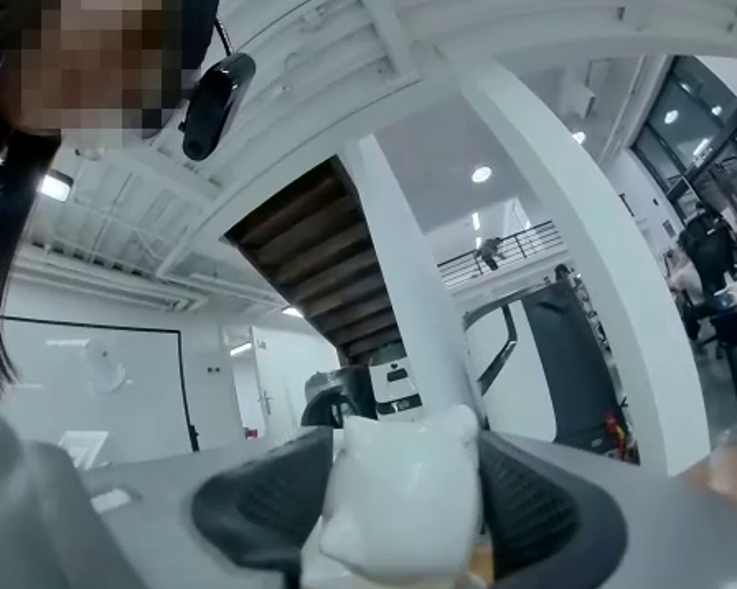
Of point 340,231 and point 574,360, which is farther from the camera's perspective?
point 340,231

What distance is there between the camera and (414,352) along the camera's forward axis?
44.63 inches

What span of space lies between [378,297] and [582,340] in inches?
81.73

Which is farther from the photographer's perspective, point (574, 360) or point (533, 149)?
point (574, 360)

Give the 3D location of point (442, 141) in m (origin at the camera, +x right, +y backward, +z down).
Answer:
(1.411, -4.491, -3.124)

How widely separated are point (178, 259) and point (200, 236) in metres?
0.414

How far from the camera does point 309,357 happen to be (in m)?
4.446

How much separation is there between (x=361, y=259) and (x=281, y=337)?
2333 millimetres

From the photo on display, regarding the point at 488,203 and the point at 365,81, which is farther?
the point at 488,203

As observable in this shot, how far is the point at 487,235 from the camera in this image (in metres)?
7.023

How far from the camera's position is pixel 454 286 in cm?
654.8

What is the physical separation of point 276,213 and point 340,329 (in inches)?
61.42

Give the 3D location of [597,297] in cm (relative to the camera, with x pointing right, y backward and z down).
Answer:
(88.6, -73.5, -0.2)

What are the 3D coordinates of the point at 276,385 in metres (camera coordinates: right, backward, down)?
(-1.353, -3.408, 1.283)

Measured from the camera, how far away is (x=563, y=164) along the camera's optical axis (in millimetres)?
760

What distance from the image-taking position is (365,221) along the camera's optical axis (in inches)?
88.89

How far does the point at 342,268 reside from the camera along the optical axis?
2.520 m

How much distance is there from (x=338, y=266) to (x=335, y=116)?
1408 mm

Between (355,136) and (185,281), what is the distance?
2.294 metres

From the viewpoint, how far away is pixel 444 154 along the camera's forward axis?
4.800 meters

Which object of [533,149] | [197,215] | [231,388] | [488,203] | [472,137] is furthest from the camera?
[488,203]

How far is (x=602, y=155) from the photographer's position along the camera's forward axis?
15.317ft

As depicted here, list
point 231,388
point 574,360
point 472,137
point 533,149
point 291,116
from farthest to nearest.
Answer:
point 472,137 → point 231,388 → point 291,116 → point 574,360 → point 533,149
